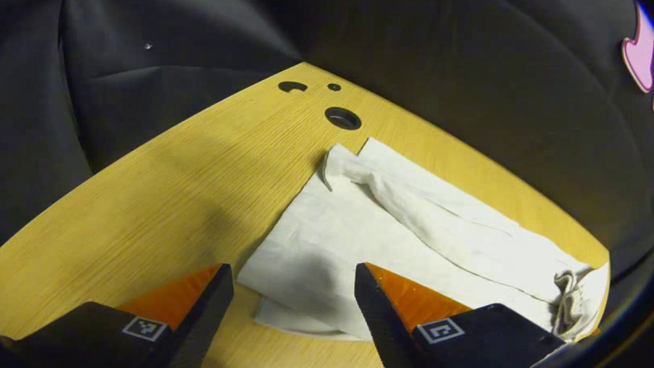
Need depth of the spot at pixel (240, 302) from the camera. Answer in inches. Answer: 6.1
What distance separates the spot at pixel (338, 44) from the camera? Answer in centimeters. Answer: 38.1
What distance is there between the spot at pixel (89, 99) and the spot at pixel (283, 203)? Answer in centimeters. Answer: 52.5
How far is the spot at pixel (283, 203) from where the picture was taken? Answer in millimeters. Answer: 227
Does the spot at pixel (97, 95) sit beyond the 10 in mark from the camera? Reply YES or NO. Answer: YES
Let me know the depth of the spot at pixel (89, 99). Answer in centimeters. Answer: 34.8
